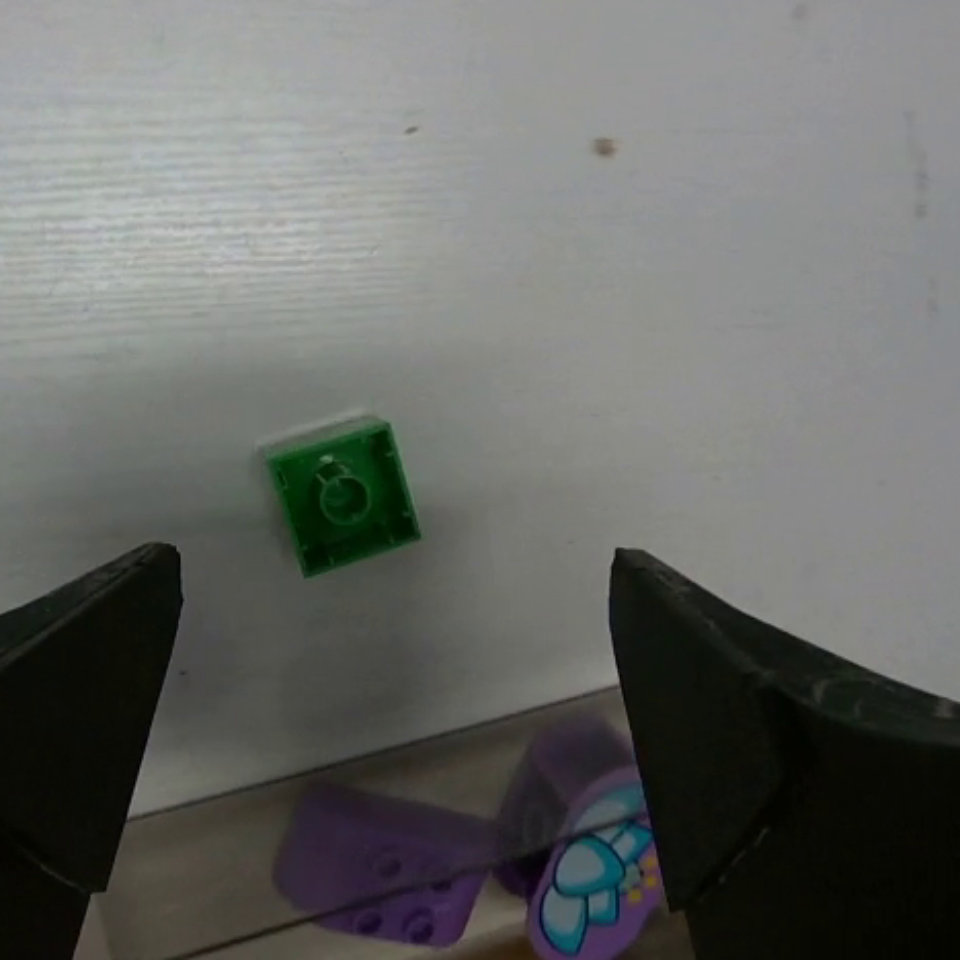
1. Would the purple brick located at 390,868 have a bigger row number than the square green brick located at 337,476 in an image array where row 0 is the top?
yes
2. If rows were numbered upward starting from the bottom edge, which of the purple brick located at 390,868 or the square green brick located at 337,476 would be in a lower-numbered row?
the purple brick
